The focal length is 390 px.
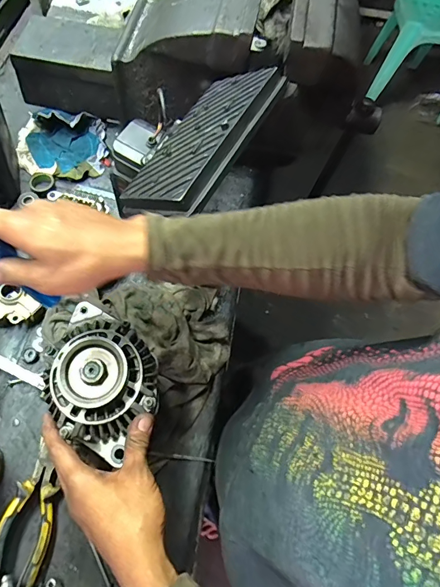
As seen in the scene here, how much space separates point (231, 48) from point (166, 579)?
53.3cm

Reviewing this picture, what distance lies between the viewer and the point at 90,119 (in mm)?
648

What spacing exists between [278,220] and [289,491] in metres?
0.215

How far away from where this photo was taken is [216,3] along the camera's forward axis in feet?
1.524

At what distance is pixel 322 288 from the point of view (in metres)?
0.341

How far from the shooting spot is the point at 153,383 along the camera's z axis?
42.5 cm

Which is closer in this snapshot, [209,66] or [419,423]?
[419,423]

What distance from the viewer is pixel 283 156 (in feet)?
2.195

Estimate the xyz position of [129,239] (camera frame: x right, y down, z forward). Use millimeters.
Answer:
(-73, -43, 301)

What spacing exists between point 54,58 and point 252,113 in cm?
36.6

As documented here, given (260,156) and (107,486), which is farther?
(260,156)

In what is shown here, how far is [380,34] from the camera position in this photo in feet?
7.549

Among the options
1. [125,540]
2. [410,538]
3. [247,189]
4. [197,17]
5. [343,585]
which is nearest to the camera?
[410,538]

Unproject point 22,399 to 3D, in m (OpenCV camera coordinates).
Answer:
(-0.265, 0.141, 0.505)

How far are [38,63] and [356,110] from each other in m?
0.502

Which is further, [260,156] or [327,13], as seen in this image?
[260,156]

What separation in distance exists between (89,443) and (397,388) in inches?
11.48

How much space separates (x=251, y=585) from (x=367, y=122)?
2.095 feet

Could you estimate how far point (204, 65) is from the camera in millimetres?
480

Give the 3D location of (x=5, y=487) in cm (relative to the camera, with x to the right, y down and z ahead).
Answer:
(-26.4, 23.6, 46.6)

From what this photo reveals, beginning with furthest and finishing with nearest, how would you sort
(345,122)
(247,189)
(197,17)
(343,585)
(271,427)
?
(247,189), (345,122), (197,17), (271,427), (343,585)

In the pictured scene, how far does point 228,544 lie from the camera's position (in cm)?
43.4

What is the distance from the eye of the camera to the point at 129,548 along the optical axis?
328mm
